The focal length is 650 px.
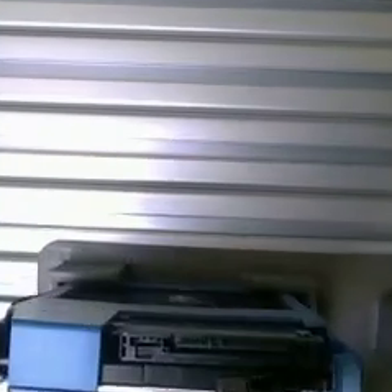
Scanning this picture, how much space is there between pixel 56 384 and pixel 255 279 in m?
0.180

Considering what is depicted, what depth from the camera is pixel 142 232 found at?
350 mm

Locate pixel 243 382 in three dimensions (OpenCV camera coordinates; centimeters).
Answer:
(1.1, 4.5, 15.6)

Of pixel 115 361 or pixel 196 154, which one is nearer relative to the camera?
pixel 115 361

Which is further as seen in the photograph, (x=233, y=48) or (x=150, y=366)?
(x=233, y=48)

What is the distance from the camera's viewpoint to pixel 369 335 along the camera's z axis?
346 mm

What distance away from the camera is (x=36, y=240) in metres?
0.352

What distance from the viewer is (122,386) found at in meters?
0.192

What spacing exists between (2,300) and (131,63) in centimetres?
14.7

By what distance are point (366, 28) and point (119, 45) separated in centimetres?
13.3

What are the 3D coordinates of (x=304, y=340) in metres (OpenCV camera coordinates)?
(0.033, 0.045, 0.200)

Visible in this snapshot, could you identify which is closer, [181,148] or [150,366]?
[150,366]

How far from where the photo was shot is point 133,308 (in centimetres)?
21.5

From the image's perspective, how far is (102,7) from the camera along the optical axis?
13.86 inches

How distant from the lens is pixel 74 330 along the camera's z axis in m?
0.188

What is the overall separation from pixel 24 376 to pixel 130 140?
18.3cm

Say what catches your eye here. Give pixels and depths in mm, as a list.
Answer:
- disk (161, 346): 194 mm

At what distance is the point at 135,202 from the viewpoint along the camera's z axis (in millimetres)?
349
